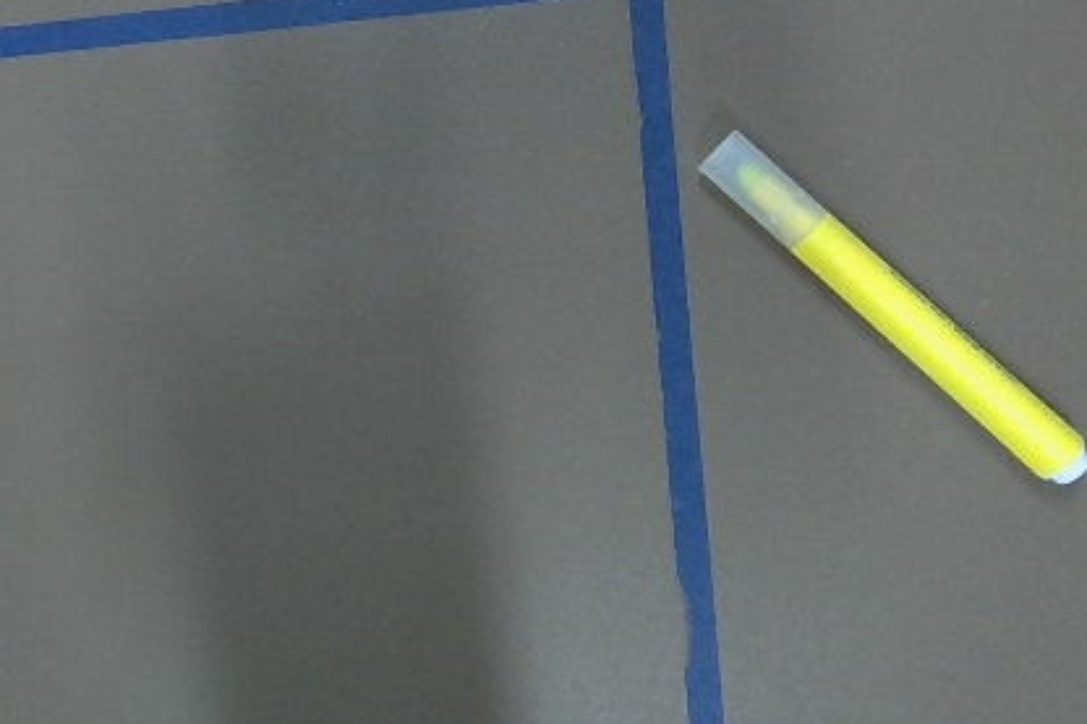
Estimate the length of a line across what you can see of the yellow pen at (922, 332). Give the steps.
Real span ≈ 13.4 cm
Endpoints: (716, 147), (1079, 474)
Apparent span = √((1079 − 716)² + (474 − 147)²) = 489 px
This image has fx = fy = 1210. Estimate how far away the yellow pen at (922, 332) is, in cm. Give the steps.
Distance = focal length × real span / apparent span = 1210 × 13.4 / 489 = 33.2 cm
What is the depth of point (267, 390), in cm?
37.3
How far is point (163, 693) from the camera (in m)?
0.375
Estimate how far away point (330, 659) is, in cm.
36.8
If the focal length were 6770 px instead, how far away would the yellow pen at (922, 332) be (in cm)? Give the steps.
Distance = focal length × real span / apparent span = 6770 × 13.4 / 489 = 185.5 cm
